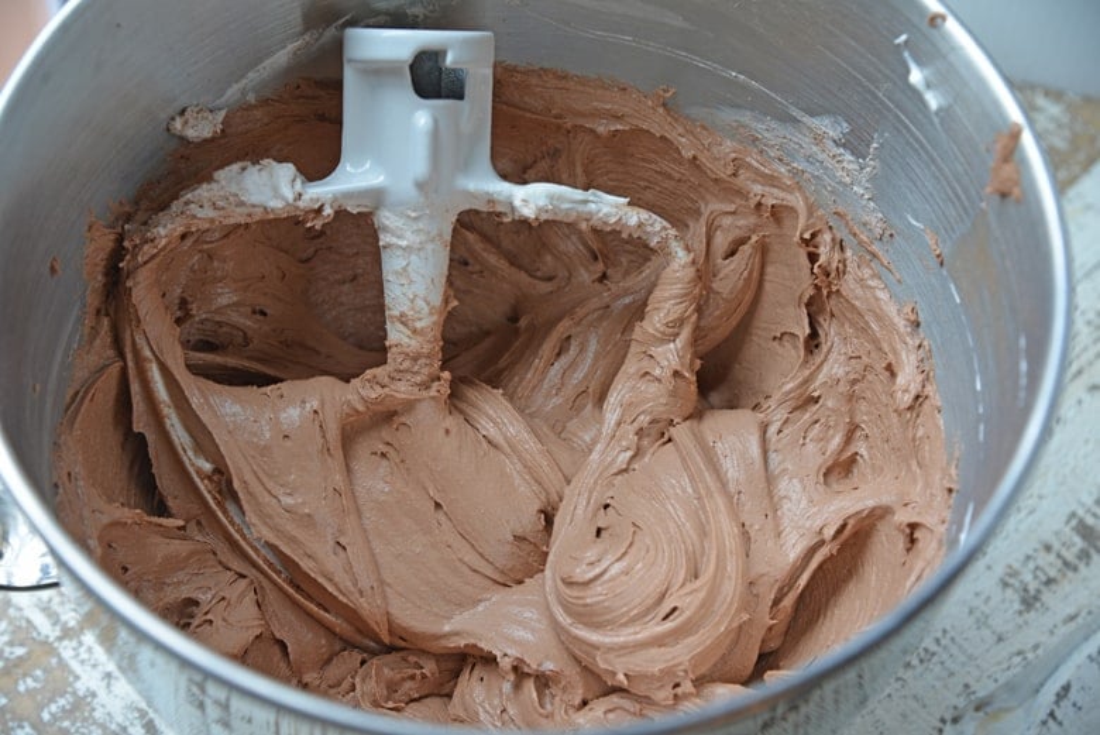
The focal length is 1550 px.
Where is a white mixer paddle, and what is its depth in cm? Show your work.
Pixel: (412, 177)
Edges: (188, 193), (679, 236)
Size in the image = sqrt((679 - 188)^2 + (236 - 193)^2) = 493 px
True size ≈ 10.9 cm
Depth = focal length * true size / size in the image = 1550 * 10.9 / 493 = 34.3 cm
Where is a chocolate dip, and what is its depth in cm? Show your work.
Pixel: (536, 433)
Edges: (71, 412), (945, 454)
Size in the image = sqrt((945 - 71)^2 + (454 - 412)^2) = 875 px
True size ≈ 20.0 cm
Depth = focal length * true size / size in the image = 1550 * 20.0 / 875 = 35.4 cm
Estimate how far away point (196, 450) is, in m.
0.345
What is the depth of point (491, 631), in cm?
34.6
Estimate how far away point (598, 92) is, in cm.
35.8
